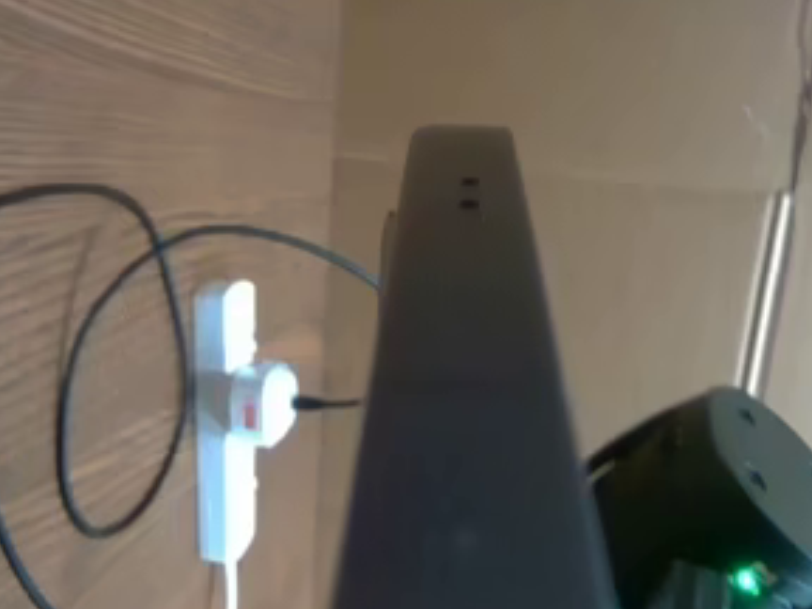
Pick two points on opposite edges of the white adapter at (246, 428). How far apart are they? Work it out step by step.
Real size ≈ 20.3 cm
Endpoints: (246, 283), (246, 548)
Size in pixels = 548 − 283 = 265 px
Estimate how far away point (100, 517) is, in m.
0.51
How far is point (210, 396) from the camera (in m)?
0.63
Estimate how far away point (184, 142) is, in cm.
56.3
